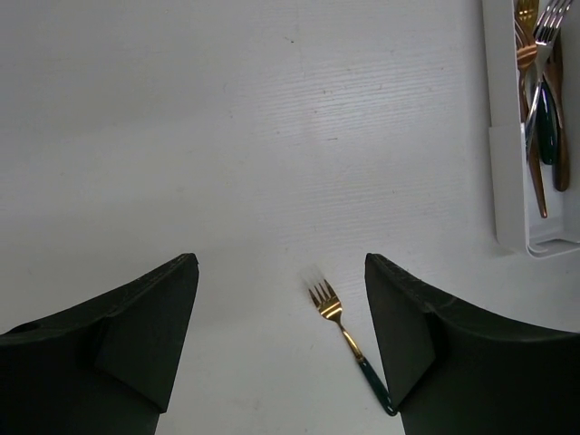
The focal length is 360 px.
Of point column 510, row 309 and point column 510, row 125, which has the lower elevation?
Point column 510, row 309
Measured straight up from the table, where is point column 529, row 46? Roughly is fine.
About 17 mm
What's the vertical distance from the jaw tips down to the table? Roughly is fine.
About 193 mm
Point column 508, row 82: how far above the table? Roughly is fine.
About 26 mm
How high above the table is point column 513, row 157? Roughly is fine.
About 31 mm
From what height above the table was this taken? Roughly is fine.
About 337 mm
